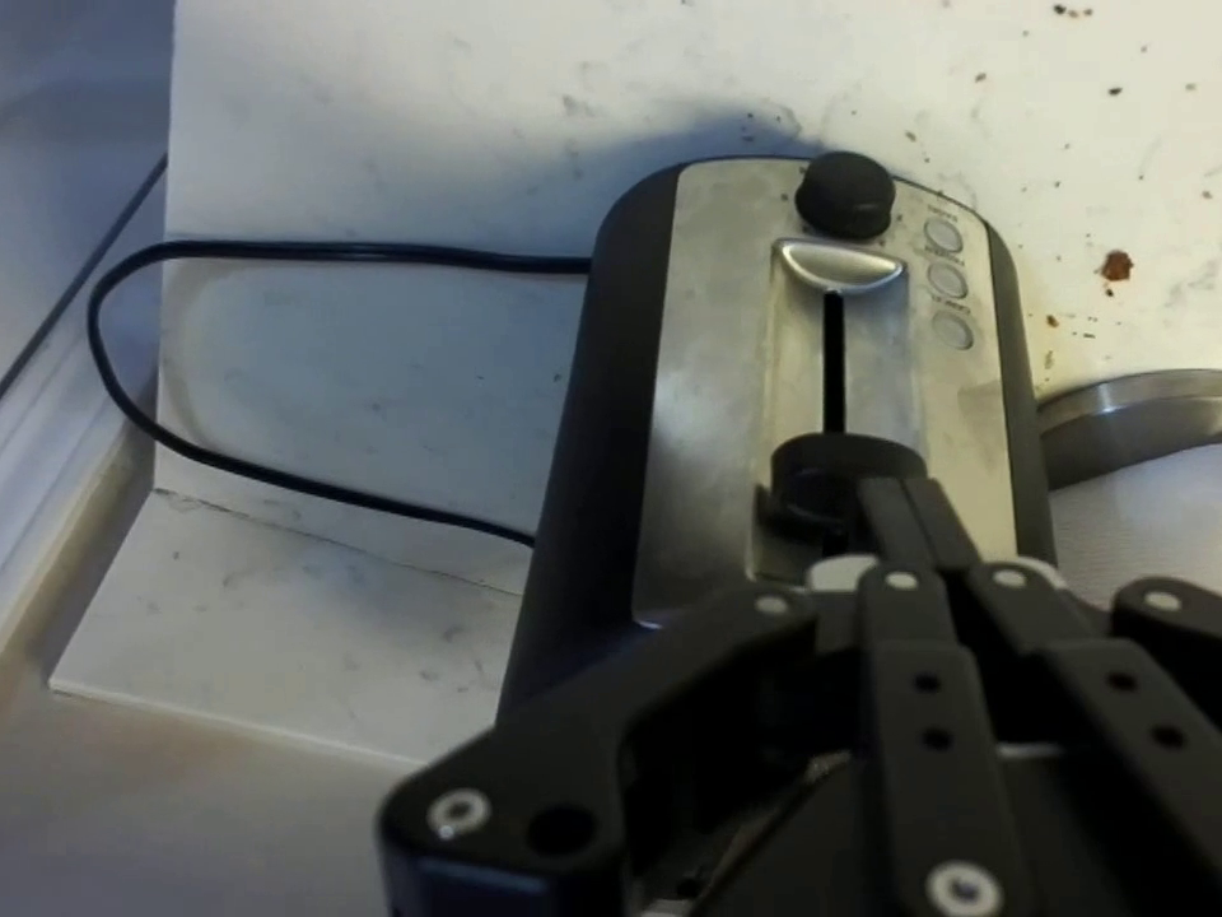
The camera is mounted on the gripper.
Q: Does the round black knob located at (848, 196) measure wider than 6.5 centimetres across?
A: No.
